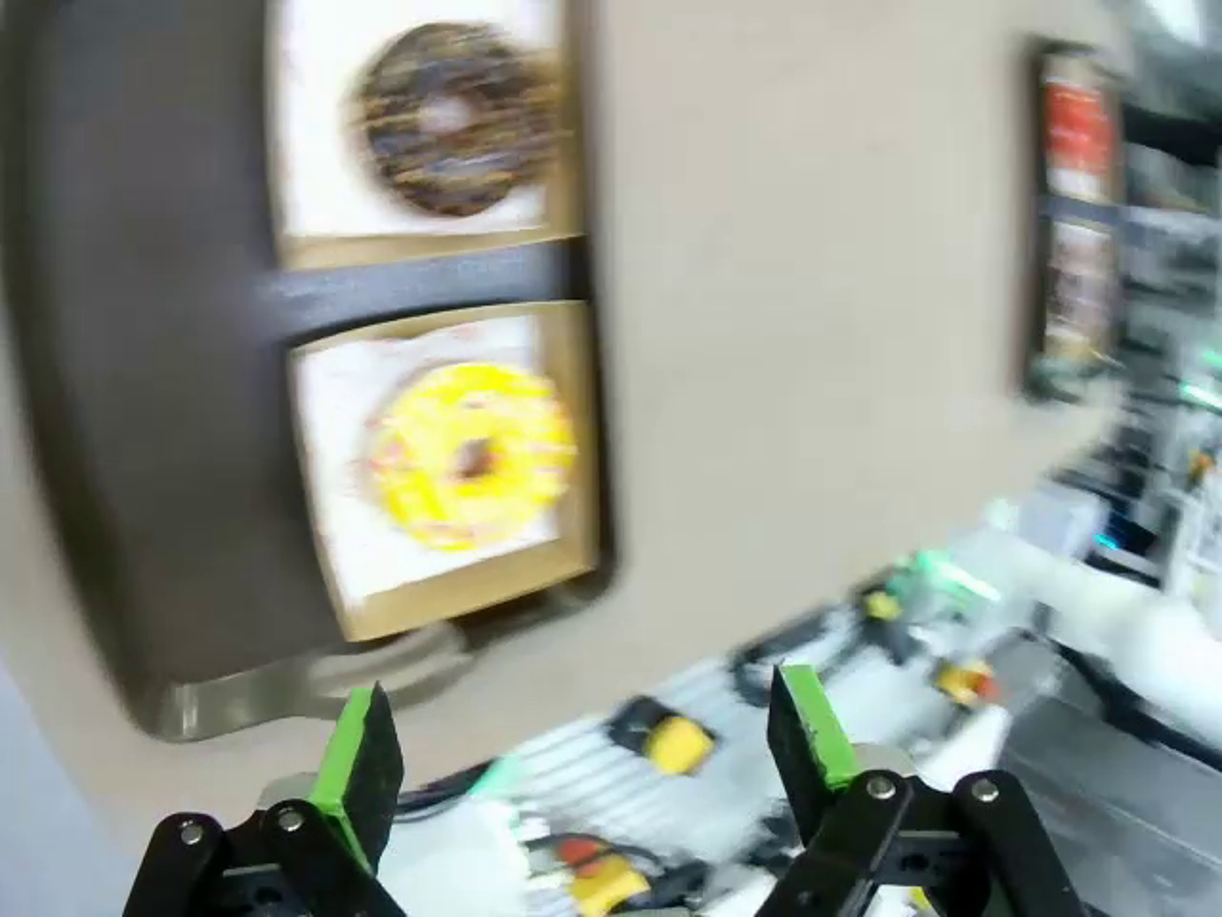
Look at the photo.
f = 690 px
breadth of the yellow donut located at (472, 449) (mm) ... 99
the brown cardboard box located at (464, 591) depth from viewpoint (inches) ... 13.9
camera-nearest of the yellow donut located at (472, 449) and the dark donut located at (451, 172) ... dark donut
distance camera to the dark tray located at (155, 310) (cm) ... 26.2
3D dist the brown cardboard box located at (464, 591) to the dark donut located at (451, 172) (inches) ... 8.1
